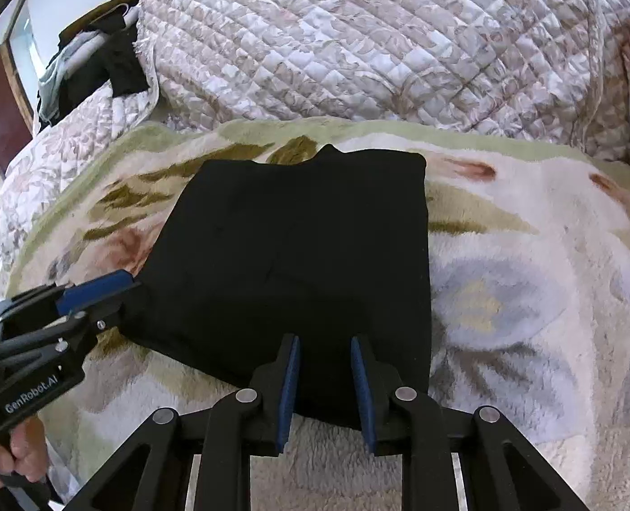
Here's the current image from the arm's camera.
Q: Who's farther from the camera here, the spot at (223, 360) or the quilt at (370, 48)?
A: the quilt at (370, 48)
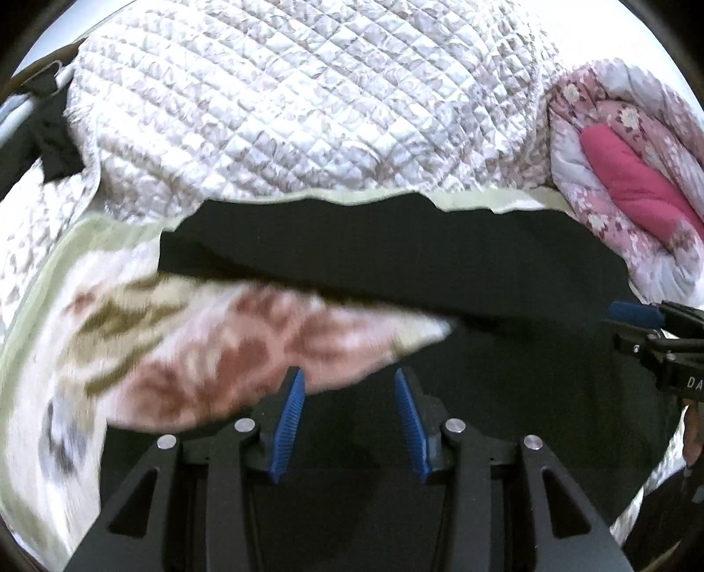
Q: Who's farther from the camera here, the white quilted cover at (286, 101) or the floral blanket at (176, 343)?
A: the white quilted cover
